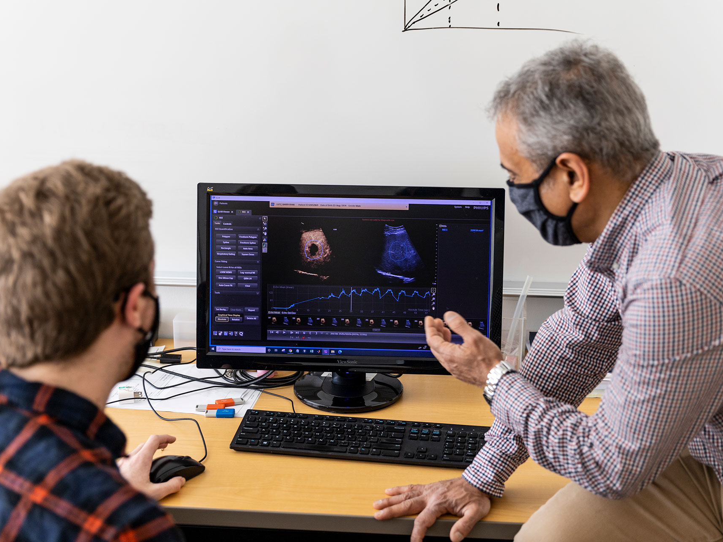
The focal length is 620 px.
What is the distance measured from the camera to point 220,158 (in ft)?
5.87

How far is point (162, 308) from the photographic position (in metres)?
1.93

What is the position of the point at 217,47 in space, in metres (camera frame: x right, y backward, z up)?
(-0.40, -1.71, 0.62)

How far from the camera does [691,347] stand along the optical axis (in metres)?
0.92

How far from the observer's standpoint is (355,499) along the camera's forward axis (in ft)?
3.89

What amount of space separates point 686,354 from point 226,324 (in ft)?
3.44

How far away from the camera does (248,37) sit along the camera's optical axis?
1705 millimetres

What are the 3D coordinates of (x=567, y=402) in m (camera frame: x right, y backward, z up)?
(0.46, -1.38, -0.29)

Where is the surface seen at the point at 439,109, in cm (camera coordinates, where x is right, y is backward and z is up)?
(22, -173, 45)

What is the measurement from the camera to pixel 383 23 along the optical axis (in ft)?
5.50

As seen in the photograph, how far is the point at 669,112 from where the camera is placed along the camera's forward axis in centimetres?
170

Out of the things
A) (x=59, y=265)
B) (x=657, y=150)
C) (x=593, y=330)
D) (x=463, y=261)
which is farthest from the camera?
(x=463, y=261)

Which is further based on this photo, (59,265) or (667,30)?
(667,30)

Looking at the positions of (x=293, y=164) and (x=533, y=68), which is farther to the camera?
(x=293, y=164)

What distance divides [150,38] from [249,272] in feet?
2.40

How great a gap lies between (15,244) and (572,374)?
1.09m

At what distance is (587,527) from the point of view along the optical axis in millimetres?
1177

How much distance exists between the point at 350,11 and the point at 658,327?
118 cm

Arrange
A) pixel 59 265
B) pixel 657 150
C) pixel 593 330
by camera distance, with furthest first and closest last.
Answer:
pixel 593 330 → pixel 657 150 → pixel 59 265

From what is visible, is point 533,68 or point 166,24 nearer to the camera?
point 533,68

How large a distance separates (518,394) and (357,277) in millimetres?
558

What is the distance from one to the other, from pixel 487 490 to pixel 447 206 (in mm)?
665

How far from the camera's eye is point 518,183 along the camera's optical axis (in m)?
1.15
